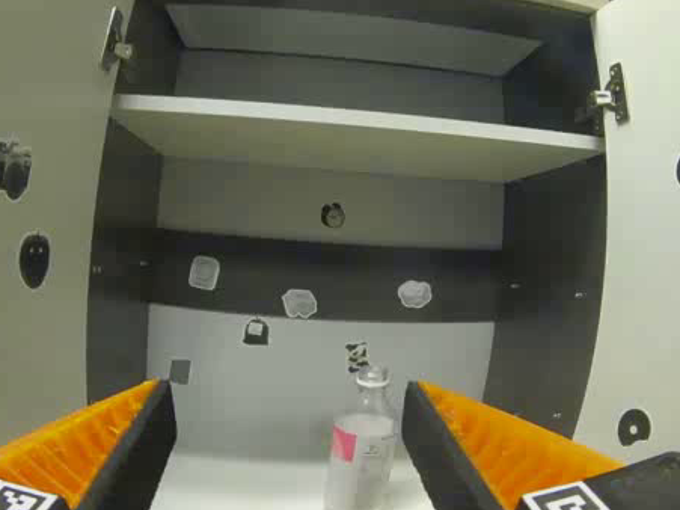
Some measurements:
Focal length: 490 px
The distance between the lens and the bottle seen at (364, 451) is 15.8 inches.
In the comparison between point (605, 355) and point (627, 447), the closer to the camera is point (627, 447).
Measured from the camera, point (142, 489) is 4.2 inches away.
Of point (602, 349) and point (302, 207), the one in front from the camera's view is point (602, 349).
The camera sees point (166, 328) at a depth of 24.4 inches.
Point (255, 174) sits 24.5 inches from the camera.
